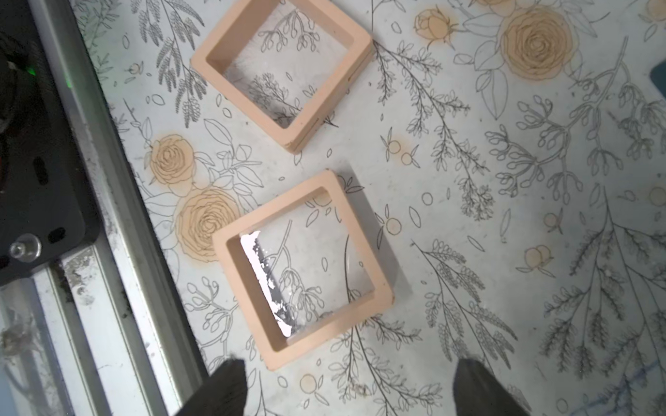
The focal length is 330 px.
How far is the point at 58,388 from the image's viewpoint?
191mm

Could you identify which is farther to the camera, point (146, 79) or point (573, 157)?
point (146, 79)

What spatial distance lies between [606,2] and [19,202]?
33.3 cm

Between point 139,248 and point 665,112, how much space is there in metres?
0.292

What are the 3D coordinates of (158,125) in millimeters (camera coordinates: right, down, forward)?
(-101, -45, 192)

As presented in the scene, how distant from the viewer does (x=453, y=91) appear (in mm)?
172

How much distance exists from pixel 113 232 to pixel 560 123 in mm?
250

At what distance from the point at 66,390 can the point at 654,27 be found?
1.215 ft

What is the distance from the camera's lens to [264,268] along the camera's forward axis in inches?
7.18

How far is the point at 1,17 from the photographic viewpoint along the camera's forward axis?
193mm

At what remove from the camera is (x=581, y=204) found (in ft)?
0.535

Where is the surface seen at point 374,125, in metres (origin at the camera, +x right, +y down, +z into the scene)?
(0.023, -0.043, 0.177)

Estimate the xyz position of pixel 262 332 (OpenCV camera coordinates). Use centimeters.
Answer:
(-3.4, 5.6, 16.4)

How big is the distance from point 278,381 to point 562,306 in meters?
0.153

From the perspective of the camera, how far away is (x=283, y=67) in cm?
18.4

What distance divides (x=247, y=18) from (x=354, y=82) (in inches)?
2.66

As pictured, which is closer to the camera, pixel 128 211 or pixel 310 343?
pixel 310 343

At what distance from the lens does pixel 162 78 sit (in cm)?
19.2

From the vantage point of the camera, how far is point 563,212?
0.164 metres

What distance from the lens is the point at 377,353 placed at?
0.174 m
